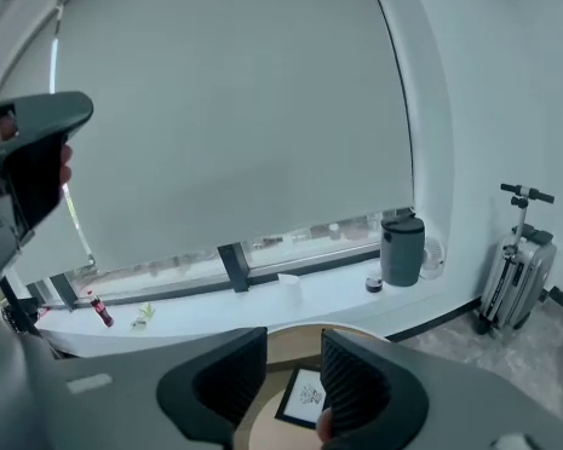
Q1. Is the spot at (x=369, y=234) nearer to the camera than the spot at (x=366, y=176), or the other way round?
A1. the spot at (x=366, y=176)

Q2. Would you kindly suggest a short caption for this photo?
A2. A gripper at work beside a window with its blind drawn.

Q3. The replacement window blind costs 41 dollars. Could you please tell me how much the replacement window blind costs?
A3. The replacement window blind costs 41 dollars.

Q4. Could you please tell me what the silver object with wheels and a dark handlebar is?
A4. It looks like a wheeled suitcase with a handlebar.

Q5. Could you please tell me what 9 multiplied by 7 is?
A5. It is 63.

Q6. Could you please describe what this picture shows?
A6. A dark two-fingered gripper is held over a round surface with a black-framed picture on it, in a room with a large window covered by a pale blind, a few items on the sill and a silver wheeled case on the right.

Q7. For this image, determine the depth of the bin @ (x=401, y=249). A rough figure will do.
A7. about 605 millimetres

